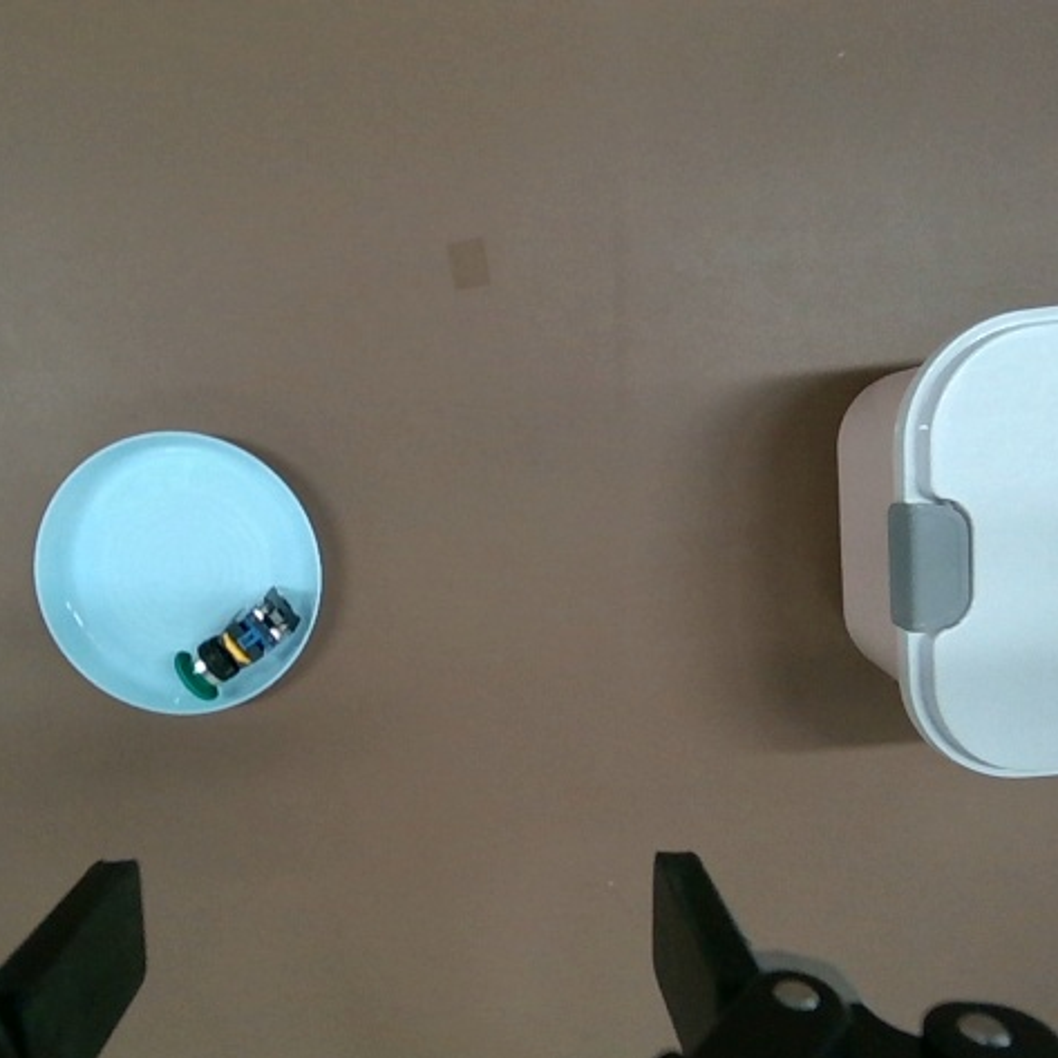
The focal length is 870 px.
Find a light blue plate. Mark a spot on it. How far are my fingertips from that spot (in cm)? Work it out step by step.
Where the fingertips would meet: at (404, 874), depth ≈ 16.4 cm
Light blue plate: at (171, 531), depth ≈ 57.1 cm
Ahead = object depth - fingertip depth = 57.1 - 16.4 = 40.7 cm
Right of the fingertips ≈ -17.9 cm
Down from the fingertips ≈ -7.2 cm
Straight-line distance = √(ahead² + right² + down²) = √(40.7² + (-17.9)² + (-7.2)²) = 45.0 cm
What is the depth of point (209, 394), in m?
0.560
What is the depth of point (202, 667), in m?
0.554
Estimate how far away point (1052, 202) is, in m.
0.547
